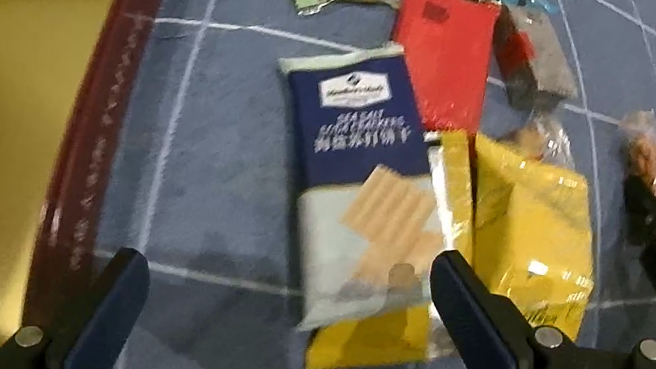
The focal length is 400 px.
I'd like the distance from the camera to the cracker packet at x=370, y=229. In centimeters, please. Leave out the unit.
14
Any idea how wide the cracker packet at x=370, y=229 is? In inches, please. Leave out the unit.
2
